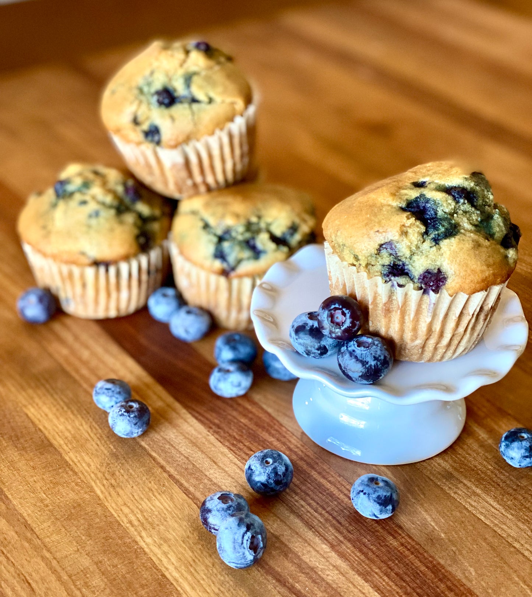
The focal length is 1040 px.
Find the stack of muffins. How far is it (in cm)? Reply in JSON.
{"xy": [171, 160], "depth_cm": 47.5}
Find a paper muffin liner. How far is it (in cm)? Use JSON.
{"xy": [416, 313], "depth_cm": 38.8}
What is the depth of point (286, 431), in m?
0.443
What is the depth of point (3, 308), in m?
0.514
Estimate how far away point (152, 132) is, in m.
0.470
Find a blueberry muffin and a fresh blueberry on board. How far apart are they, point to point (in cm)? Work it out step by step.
Blueberry muffin: at (423, 256), depth ≈ 38.0 cm
Fresh blueberry on board: at (241, 540), depth ≈ 38.0 cm
Difference in the image plane ≈ 12.3 cm
Depth difference = 38.0 - 38.0 = 0.0 cm
Straight-line distance = √(difference in the image plane² + depth difference²) = √(12.3² + 0.0²) = 12.3 cm
